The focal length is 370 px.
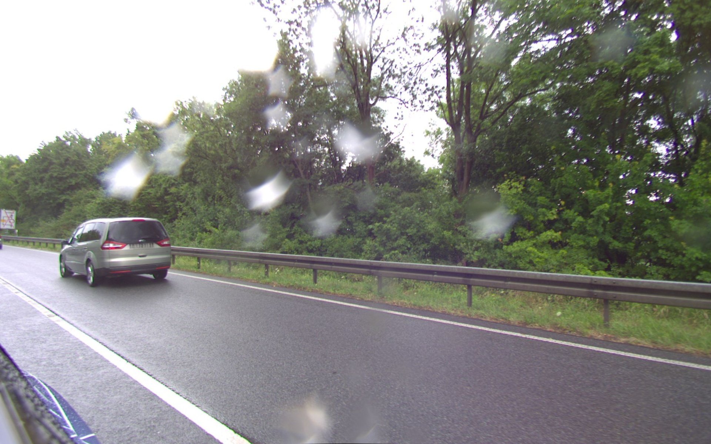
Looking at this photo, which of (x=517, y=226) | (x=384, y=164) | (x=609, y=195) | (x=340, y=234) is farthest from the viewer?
(x=384, y=164)

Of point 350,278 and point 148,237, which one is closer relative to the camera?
point 148,237

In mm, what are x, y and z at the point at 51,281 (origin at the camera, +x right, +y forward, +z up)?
(-8499, 10519, -1680)

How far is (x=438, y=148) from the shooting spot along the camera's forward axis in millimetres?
22180

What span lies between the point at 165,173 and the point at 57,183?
71.3ft

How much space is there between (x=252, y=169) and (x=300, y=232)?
4.24 meters

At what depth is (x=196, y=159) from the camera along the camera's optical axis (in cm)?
2443

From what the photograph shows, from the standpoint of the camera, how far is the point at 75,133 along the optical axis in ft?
163

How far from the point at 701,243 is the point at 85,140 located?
57973 millimetres

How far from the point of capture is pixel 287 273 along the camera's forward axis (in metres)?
10.4

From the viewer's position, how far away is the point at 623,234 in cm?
763

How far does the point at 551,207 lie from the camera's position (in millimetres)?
8773

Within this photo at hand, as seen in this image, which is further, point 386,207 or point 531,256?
point 386,207

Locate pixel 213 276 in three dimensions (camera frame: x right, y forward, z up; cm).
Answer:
(-408, 1107, -163)

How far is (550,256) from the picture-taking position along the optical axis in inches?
308

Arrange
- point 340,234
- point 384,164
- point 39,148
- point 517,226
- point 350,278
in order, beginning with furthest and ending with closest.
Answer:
point 39,148 > point 384,164 > point 340,234 > point 350,278 > point 517,226

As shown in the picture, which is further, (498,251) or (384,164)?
(384,164)

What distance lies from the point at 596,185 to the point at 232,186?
51.5 ft

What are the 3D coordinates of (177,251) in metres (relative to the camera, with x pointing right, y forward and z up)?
(-4.18, 8.94, -0.71)

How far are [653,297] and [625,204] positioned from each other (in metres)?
3.36

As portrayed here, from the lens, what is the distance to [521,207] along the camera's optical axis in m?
8.95

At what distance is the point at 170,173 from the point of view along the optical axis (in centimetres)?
2436

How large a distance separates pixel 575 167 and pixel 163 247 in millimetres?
9556
